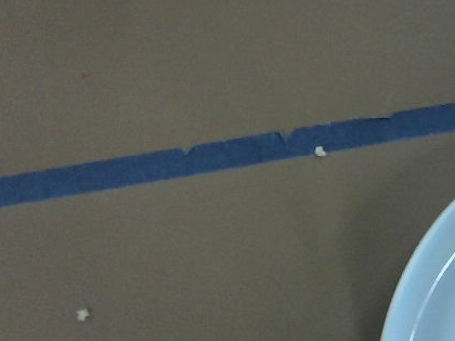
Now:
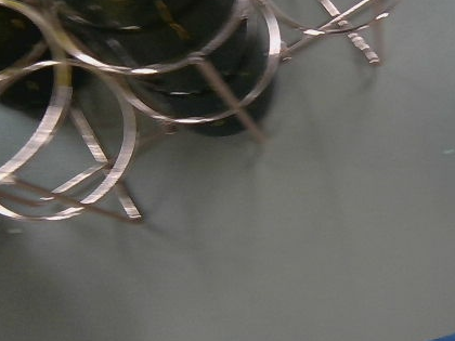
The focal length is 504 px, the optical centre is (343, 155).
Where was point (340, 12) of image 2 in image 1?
out of view
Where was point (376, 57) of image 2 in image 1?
out of view
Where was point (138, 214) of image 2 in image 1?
out of view
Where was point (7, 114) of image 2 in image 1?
out of view
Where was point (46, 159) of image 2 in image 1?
out of view
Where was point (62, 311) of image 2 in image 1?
out of view
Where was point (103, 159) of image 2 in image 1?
out of view
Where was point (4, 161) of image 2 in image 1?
out of view
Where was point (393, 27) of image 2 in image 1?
out of view
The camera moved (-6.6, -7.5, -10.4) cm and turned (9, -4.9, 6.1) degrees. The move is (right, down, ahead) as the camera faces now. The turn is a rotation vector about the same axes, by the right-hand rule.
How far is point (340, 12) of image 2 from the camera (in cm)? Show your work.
Match in image 1: out of view, so can't triangulate
Depth by eye ≈ 33.0 cm
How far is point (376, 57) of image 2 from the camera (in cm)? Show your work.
Match in image 1: out of view, so can't triangulate
Depth by eye ≈ 32.0 cm
